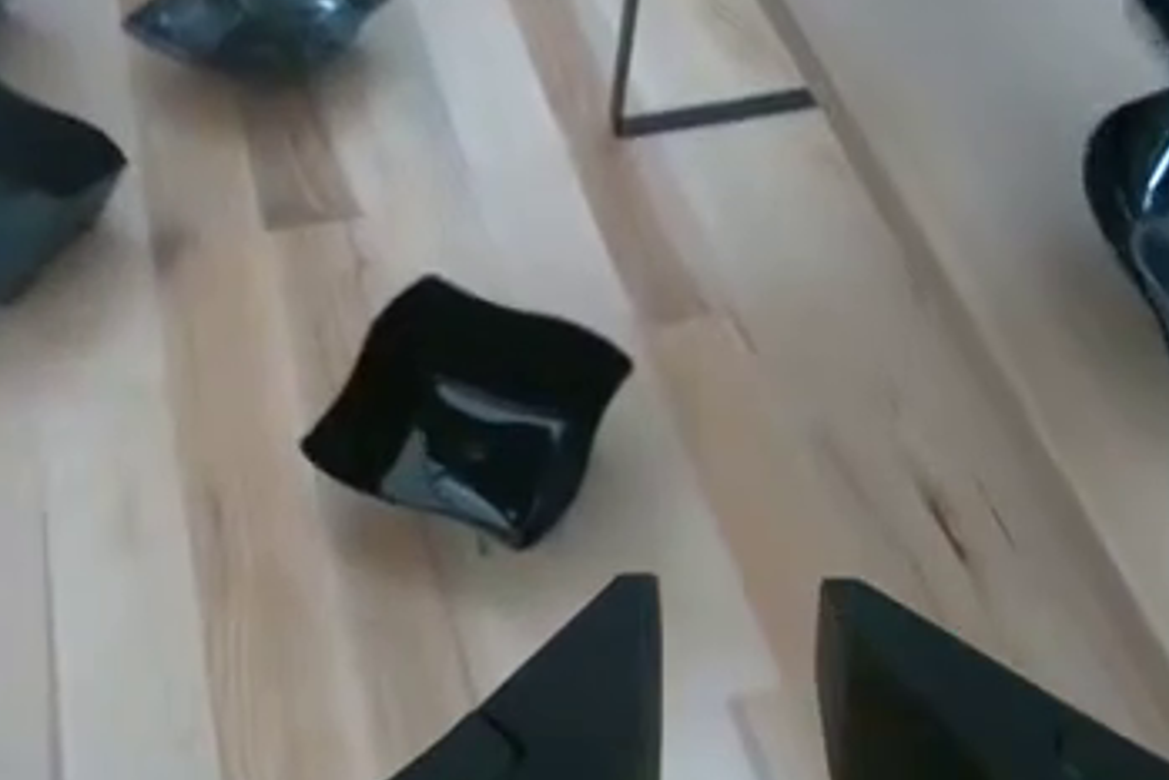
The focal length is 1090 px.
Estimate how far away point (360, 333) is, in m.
0.41
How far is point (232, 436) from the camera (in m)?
0.39
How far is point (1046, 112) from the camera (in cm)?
29.6
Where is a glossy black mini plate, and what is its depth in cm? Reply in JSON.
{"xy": [259, 11], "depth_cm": 46.4}
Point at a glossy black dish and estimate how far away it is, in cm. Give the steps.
Position in the image: (453, 433)
Opposite edges: (359, 361), (587, 459)
Size in the image = √((587 - 359)² + (459 - 361)²) = 248 px
True size ≈ 8.5 cm
Depth = focal length × true size / size in the image = 1090 × 8.5 / 248 = 37.4 cm
